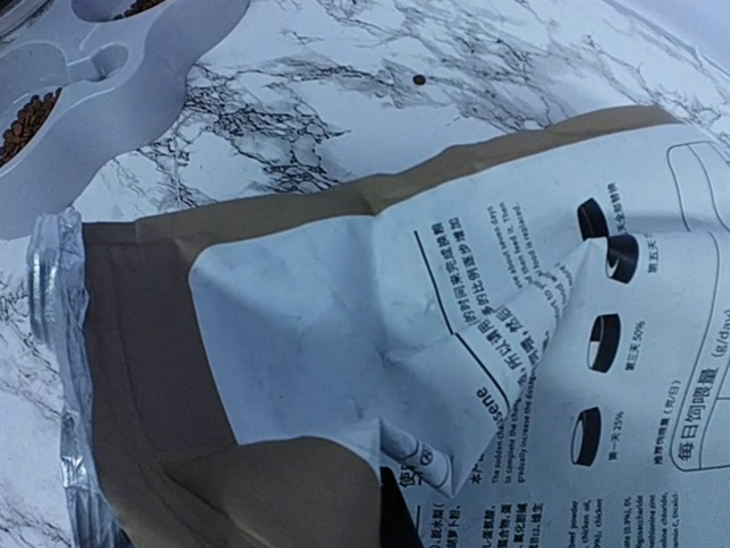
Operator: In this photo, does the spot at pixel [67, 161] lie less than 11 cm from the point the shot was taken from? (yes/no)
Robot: no
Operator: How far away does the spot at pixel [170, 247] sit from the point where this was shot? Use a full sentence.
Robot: The distance from the camera to the spot at pixel [170, 247] is 10.7 cm.
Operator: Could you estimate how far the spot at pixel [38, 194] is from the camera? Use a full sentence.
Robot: The depth of the spot at pixel [38, 194] is 24.8 cm.
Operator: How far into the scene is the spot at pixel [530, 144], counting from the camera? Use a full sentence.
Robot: In this image, the depth of the spot at pixel [530, 144] is roughly 12.0 cm.
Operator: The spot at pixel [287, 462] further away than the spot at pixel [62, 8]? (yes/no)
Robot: no
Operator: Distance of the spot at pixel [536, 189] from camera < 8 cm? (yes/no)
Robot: no
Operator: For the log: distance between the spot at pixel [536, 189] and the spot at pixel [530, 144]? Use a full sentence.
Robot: The straight-line distance between the spot at pixel [536, 189] and the spot at pixel [530, 144] is 1.3 cm.
